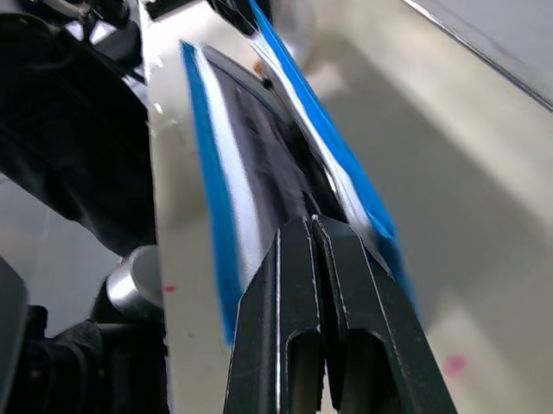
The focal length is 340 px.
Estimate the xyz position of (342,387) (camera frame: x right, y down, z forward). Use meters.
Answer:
(0.012, 0.033, 0.060)

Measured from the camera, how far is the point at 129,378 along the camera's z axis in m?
0.289

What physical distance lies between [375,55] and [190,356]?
0.221m

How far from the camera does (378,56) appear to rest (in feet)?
0.753

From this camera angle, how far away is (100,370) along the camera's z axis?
0.271 meters

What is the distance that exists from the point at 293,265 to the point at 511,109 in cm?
16.2

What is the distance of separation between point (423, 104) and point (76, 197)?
2.535 feet

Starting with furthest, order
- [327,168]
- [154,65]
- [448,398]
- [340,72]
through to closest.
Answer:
[154,65] → [340,72] → [327,168] → [448,398]

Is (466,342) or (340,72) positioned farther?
(340,72)

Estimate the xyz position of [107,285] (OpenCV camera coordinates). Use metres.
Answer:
(-0.189, 0.091, 0.384)

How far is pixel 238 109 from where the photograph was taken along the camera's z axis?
148mm

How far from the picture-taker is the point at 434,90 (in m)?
0.194

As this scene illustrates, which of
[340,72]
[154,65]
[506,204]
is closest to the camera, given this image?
[506,204]

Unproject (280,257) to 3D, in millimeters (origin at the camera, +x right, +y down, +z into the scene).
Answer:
(1, 11, 69)

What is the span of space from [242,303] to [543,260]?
0.128 meters

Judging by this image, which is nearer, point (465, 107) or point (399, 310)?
point (399, 310)

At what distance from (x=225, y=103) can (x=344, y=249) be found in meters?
0.097

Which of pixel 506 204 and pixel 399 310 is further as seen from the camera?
pixel 506 204

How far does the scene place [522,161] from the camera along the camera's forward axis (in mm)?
151

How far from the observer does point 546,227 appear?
13.4cm

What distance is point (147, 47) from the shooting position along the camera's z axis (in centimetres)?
44.8

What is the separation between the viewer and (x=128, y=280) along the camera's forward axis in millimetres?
367

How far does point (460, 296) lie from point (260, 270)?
0.106 m
